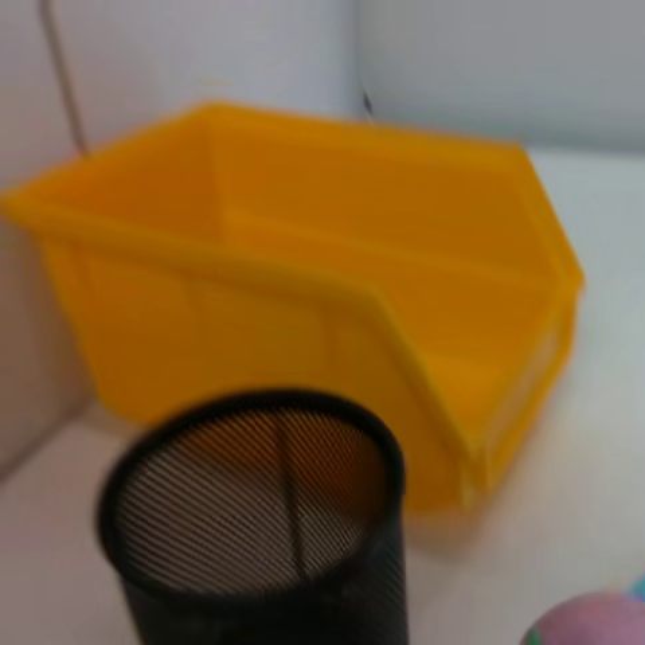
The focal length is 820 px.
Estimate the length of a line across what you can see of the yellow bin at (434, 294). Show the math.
True size: about 24.1 cm
Edge pixels: (47, 266), (570, 343)
Size in the image = sqrt((570 - 47)^2 + (343 - 266)^2) = 529 px
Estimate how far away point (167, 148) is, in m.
0.42
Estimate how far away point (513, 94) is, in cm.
72.4
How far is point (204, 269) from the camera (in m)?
0.31
